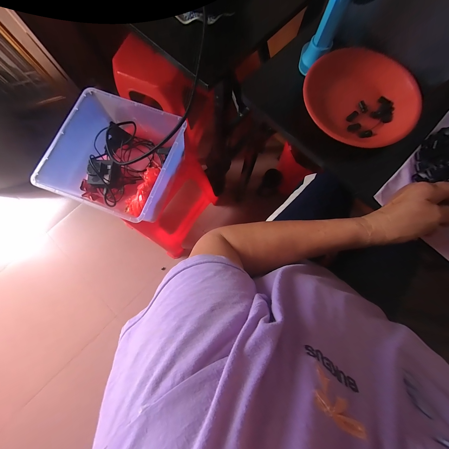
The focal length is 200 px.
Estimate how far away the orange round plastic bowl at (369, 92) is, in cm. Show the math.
Endpoints: (303, 97), (422, 97)
Real size: about 20.8 cm
Apparent size = 422 - 303 = 119 px
Distance = focal length * real size / apparent size = 200 * 20.8 / 119 = 35.0 cm
